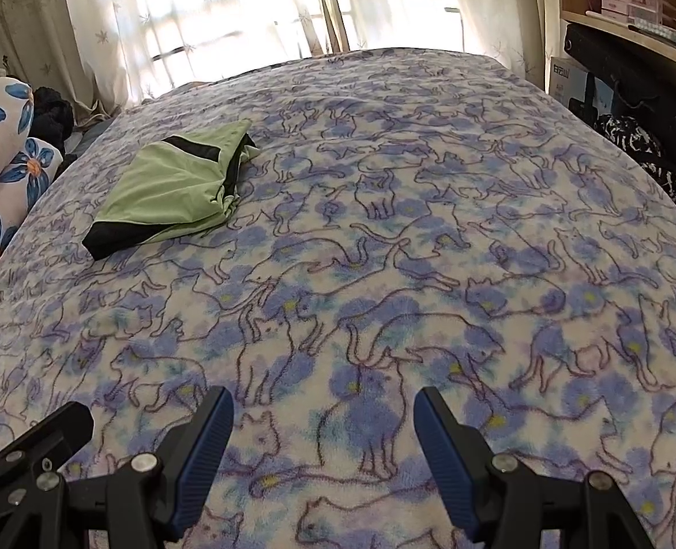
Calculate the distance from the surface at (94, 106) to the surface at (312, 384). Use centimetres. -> roughly 158.9 cm
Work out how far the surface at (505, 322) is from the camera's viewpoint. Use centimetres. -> roughly 30.6 cm
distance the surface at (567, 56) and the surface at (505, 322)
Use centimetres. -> roughly 135.5 cm
